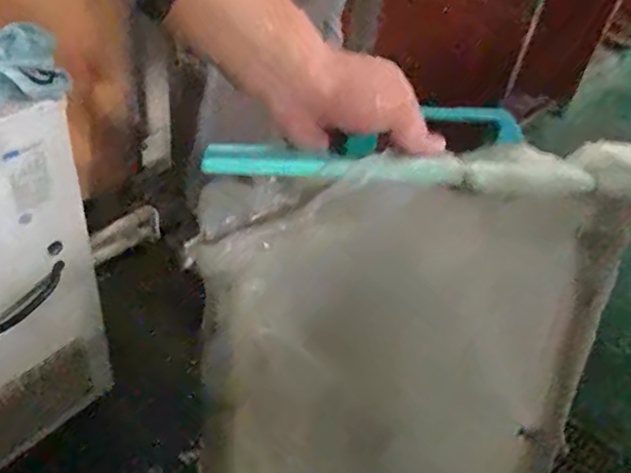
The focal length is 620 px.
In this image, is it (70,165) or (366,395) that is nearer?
(366,395)

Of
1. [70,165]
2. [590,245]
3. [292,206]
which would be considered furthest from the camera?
[70,165]

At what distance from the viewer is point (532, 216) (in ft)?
1.73

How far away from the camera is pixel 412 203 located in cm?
53.1

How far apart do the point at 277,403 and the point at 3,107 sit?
50.0 centimetres

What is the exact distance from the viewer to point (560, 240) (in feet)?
1.78

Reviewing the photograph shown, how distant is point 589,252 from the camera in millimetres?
543

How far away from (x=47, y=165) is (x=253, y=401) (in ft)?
1.39

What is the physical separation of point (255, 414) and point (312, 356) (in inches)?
4.51

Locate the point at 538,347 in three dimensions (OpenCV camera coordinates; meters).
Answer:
(0.217, 0.110, 0.625)

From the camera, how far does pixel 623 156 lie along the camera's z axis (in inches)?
18.86

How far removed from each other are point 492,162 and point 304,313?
0.36m

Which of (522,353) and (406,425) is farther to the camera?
(406,425)

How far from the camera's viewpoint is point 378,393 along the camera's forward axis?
0.75 meters

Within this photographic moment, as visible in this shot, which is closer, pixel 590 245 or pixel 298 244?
pixel 590 245

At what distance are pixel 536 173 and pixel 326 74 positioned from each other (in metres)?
0.17

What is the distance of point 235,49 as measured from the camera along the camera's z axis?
17.01 inches

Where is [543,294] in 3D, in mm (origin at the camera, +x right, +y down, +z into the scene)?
(210, 55, 596)

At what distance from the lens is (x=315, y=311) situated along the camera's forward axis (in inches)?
29.74

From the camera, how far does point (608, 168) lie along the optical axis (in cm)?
48.3

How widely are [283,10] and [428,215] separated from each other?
0.674 feet

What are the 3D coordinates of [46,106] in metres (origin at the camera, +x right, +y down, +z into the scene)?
(-0.341, -0.165, 0.762)

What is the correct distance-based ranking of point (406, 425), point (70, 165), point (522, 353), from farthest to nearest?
1. point (70, 165)
2. point (406, 425)
3. point (522, 353)
